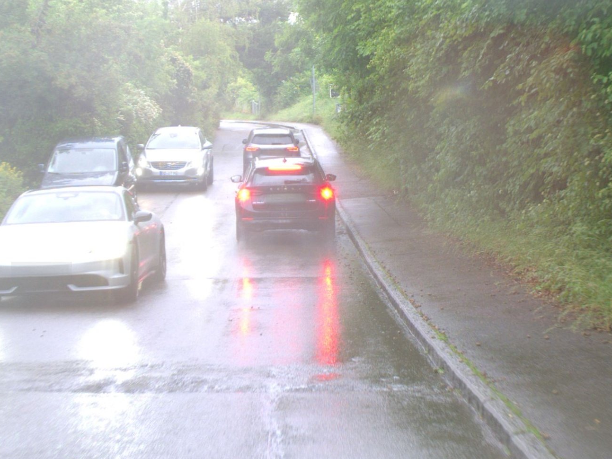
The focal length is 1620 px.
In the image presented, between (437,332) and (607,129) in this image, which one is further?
(607,129)

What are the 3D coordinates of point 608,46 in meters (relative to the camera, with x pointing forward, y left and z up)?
(16.19, -3.02, 1.81)

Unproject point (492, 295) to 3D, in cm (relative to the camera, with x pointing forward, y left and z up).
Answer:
(1804, -207, -73)

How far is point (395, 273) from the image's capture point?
853 inches

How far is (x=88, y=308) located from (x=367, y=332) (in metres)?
4.49

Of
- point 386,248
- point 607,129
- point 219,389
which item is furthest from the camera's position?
point 386,248

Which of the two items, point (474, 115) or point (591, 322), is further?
point (474, 115)

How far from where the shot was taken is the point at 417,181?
1450 inches

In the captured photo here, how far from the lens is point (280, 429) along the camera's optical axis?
10.5 metres

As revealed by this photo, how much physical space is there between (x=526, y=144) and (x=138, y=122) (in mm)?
25621

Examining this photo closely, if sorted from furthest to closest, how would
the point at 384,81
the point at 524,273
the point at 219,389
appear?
the point at 384,81
the point at 524,273
the point at 219,389

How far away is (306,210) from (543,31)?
33.3ft

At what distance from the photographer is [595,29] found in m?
16.4

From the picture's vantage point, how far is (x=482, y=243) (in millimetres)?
25121

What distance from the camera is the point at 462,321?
15699 mm

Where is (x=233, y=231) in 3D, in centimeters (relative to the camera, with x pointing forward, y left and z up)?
(2731, 123, -3)

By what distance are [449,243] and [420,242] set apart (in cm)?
90

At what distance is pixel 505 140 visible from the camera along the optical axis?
78.5 feet

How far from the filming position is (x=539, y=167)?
70.6 feet

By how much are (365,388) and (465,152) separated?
13458mm

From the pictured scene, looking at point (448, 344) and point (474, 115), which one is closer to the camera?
point (448, 344)

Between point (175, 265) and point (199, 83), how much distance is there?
36.6 meters

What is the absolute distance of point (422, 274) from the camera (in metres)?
21.2
